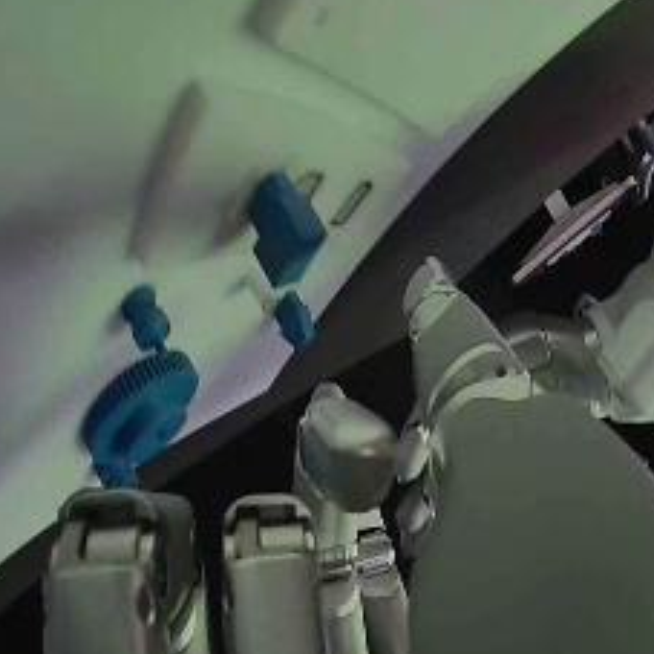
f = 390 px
I'd like the distance from the camera to the surface at (x=456, y=73). Give it in centimetres.
14.5 centimetres
distance from camera to the surface at (x=303, y=286)? Give it in centimetres.
23.8 centimetres
Measure how far the surface at (x=148, y=131) and the surface at (x=229, y=260) are from each other. Give it in centimetres.
7.5 centimetres
How far apart are the surface at (x=197, y=329) and the surface at (x=303, y=286) in real space, point to point? Give it in centimetres.
7.1 centimetres
What distance is the surface at (x=122, y=396) from the camera at? Give it in centimetres.
16.1 centimetres
Does the camera see the surface at (x=148, y=131) from a shorter distance than the surface at (x=197, y=329)?
yes
Tell me the distance from the camera to the surface at (x=208, y=220). Give it in centimetres.
12.6 centimetres
